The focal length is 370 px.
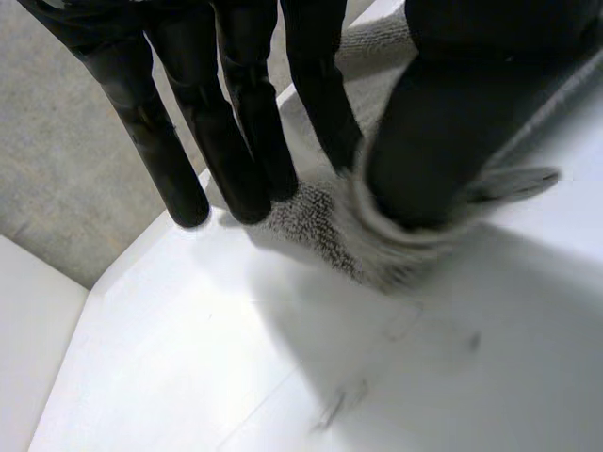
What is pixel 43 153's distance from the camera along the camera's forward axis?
0.56 m

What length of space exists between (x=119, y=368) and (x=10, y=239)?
41.5 centimetres

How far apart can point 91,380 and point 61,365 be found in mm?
139

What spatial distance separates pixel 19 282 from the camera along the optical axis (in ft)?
1.65

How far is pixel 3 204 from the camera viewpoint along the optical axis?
0.56 metres

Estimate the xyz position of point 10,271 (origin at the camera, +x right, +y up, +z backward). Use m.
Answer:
(-0.403, -0.059, -0.506)

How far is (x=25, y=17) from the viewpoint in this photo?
50.7 centimetres

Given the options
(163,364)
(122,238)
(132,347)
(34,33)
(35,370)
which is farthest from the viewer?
(122,238)

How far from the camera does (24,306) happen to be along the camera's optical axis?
47.2cm

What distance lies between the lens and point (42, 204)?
0.58 m

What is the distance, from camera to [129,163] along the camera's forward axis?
0.60 meters

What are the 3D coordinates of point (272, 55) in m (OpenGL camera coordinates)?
(-0.051, 0.299, -0.631)

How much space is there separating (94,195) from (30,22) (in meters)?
0.25

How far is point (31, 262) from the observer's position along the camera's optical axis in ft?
1.84

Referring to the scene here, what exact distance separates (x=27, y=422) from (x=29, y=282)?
0.24 meters

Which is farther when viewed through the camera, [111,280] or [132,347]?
[111,280]

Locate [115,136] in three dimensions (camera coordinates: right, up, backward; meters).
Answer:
(-0.298, 0.149, -0.586)

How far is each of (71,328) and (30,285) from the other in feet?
0.28

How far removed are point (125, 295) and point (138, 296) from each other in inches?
1.74

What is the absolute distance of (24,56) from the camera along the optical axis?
518 mm

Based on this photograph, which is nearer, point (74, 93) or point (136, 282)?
point (136, 282)

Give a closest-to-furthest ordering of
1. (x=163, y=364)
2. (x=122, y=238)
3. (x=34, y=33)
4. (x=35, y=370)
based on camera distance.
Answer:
(x=163, y=364) → (x=35, y=370) → (x=34, y=33) → (x=122, y=238)
